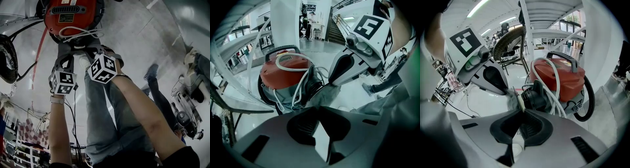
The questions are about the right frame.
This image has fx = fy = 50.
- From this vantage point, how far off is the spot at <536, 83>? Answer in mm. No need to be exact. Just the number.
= 114
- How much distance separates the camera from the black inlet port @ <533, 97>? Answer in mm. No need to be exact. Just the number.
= 123
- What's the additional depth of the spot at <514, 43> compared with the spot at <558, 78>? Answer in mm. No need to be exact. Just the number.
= 541
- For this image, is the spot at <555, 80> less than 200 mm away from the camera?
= yep
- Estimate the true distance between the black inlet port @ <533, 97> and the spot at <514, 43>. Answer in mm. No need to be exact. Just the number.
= 851
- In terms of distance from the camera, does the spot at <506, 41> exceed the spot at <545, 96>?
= yep
